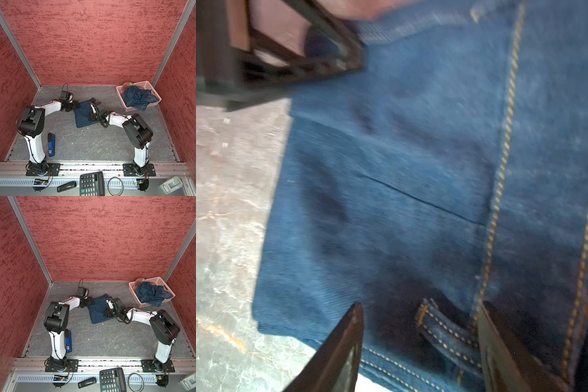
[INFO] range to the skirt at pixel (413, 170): 0.12 m
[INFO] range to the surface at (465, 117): 0.11 m
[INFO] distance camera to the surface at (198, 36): 0.09 m
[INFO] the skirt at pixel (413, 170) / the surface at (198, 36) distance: 0.10 m
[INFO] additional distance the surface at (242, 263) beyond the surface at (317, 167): 0.07 m
